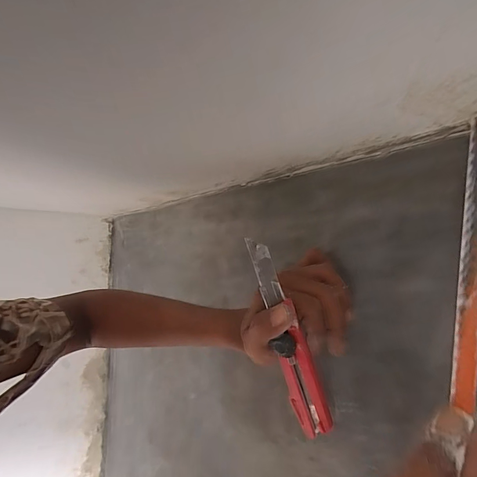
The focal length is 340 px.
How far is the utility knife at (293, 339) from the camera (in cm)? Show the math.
Opposite edges: (250, 238), (320, 434)
Physical size across the line of sight ≈ 16.9 cm
Size in the image = √((320 − 250)² + (434 − 238)²) = 208 px
Distance = focal length × physical size / size in the image = 340 × 16.9 / 208 = 27.6 cm
